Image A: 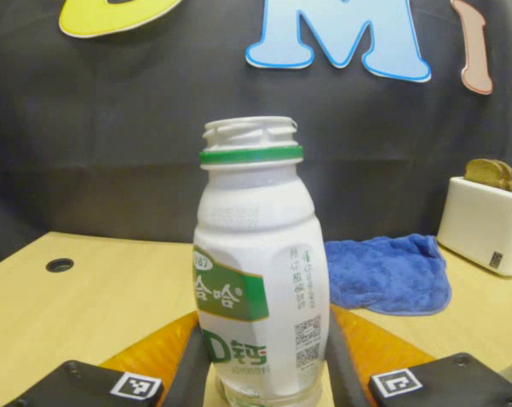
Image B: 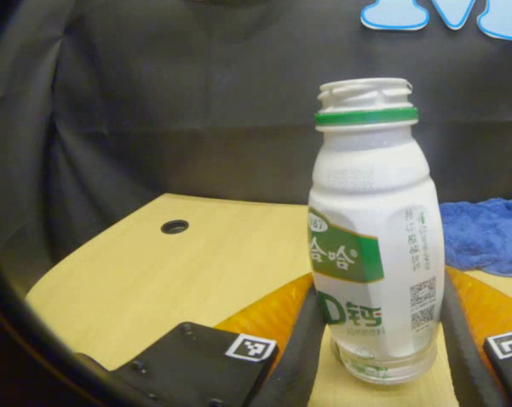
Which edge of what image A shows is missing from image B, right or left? right
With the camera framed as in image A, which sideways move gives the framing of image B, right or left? left
